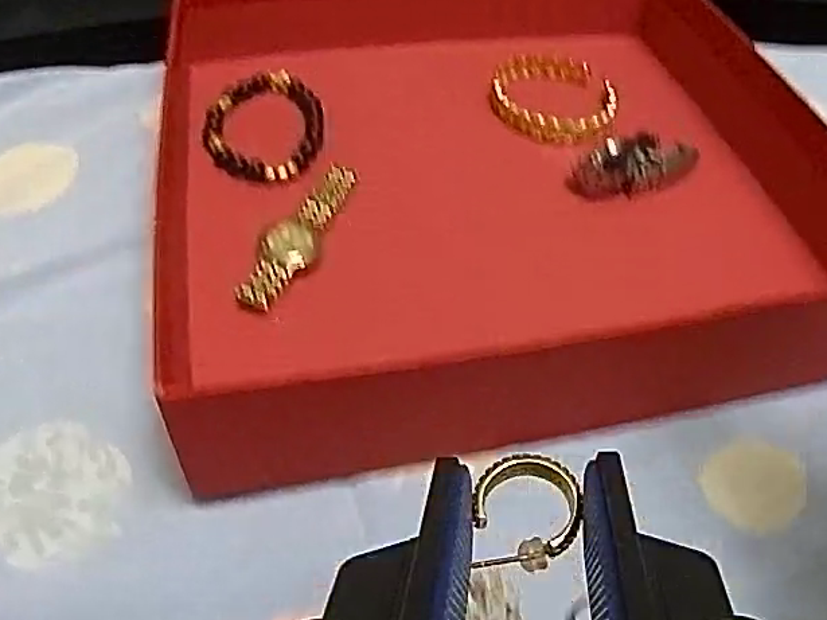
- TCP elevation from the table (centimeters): 8.7
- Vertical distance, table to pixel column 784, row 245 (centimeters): 0.0
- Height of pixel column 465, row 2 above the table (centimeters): 2.3
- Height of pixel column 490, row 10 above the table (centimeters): 1.8
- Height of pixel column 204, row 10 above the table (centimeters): 3.0
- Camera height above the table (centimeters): 20.2
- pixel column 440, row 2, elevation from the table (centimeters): 2.4
